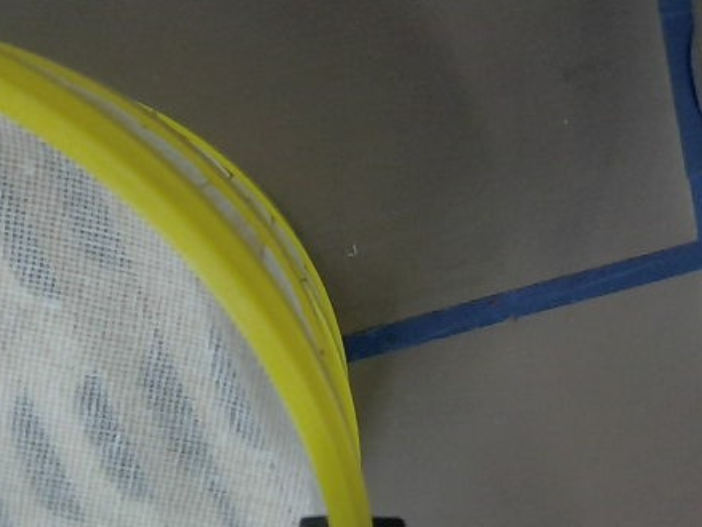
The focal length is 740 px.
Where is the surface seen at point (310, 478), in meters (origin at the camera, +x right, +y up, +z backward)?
(-0.008, -0.044, -0.151)

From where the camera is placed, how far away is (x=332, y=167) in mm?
240

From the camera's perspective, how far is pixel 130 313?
0.150 m

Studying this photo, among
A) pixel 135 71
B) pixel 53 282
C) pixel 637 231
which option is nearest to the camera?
pixel 53 282

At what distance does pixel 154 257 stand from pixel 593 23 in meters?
0.162

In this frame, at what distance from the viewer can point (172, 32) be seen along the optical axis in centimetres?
22.8

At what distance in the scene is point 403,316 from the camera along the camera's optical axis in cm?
25.2

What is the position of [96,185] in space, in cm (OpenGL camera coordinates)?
(-5.0, 1.5, -14.2)

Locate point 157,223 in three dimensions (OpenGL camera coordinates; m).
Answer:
(-0.030, 0.006, -0.115)

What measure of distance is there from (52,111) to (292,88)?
128mm

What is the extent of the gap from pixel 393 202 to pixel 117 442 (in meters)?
0.122

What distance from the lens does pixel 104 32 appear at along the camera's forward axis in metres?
0.226

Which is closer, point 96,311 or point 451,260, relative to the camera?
point 96,311

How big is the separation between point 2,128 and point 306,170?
112mm

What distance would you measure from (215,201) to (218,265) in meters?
0.017

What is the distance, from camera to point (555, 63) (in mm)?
238

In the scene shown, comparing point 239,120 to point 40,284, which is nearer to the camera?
point 40,284

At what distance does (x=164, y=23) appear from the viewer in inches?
8.93

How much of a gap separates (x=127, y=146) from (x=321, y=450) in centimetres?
5.9

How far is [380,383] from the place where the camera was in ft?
0.840

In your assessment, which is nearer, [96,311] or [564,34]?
[96,311]

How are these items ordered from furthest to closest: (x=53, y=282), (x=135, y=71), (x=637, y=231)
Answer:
(x=637, y=231) > (x=135, y=71) > (x=53, y=282)

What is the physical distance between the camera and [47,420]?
0.157 metres
